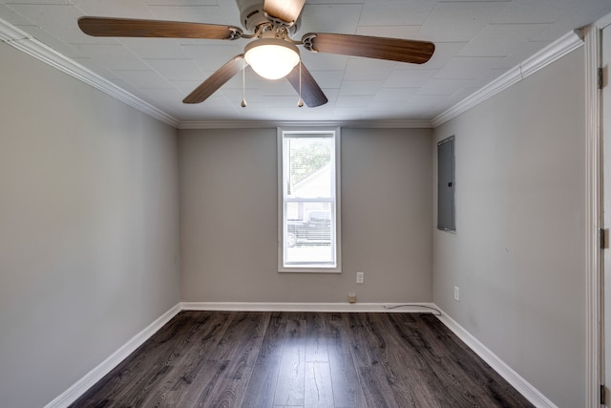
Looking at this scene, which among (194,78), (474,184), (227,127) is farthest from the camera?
(227,127)

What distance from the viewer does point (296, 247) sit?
3.62 meters

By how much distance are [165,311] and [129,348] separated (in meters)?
0.66

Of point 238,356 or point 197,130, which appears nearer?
point 238,356

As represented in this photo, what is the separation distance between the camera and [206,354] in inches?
101

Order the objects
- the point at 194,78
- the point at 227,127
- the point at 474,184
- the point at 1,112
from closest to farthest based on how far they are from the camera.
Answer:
the point at 1,112
the point at 194,78
the point at 474,184
the point at 227,127

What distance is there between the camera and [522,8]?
1.40 metres

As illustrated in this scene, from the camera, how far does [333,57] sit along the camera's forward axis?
1866 mm

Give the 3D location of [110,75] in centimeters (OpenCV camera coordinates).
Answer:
(-143, -95, 212)

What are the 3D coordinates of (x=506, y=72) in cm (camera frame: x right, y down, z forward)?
(145, -95, 209)

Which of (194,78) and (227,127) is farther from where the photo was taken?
(227,127)

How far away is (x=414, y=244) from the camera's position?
3.51 m

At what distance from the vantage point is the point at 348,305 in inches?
138

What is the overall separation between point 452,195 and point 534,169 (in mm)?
1111

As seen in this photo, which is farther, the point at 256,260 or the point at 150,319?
the point at 256,260

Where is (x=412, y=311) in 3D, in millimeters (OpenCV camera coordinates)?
(1291, 1285, 3477)

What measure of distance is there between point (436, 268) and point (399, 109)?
186 cm

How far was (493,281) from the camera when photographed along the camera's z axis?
92.9 inches

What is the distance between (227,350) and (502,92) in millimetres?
3145

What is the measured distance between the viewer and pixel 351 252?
11.5 ft

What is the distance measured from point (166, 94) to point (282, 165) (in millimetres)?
1445

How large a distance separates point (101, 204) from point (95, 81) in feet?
3.03

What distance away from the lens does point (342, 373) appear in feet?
7.49
